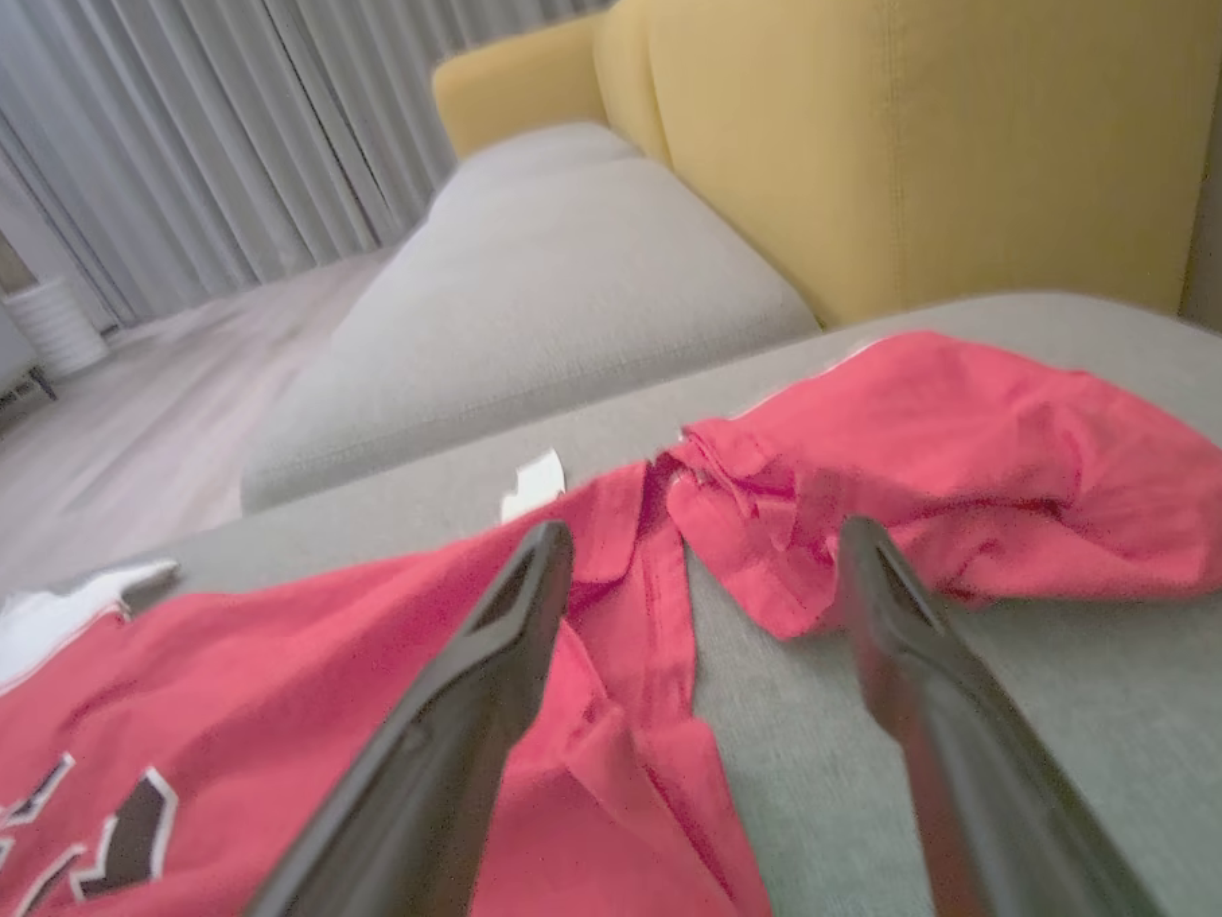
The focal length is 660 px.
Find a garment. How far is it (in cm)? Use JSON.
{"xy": [1045, 490], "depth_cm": 19.7}
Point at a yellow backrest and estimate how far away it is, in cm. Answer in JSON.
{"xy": [937, 104], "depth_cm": 48.0}
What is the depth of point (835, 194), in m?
0.584
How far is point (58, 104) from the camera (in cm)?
277.3
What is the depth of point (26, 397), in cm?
253.9
